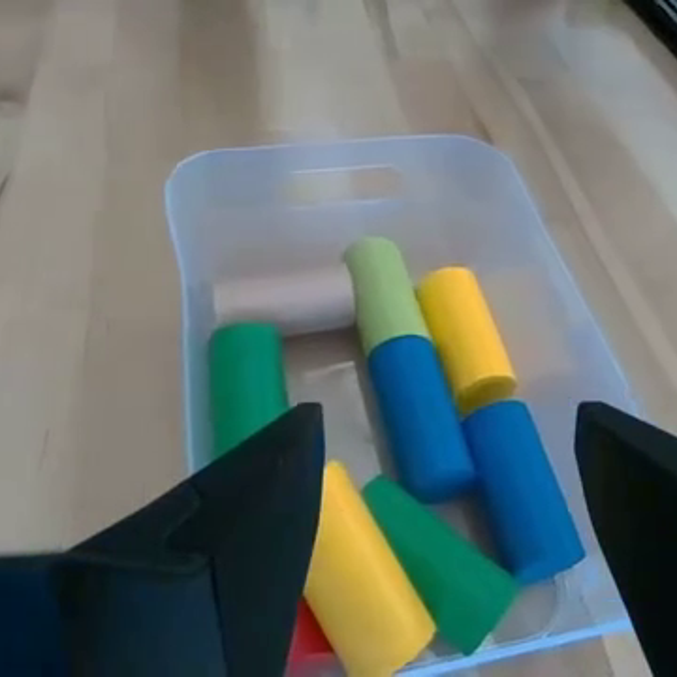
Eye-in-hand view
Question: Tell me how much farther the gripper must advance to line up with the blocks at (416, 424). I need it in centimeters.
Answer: 11.2

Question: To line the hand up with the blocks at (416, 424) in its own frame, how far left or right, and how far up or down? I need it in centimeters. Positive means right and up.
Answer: [-0.1, -5.5]

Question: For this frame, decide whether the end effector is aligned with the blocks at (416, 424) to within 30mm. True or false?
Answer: false

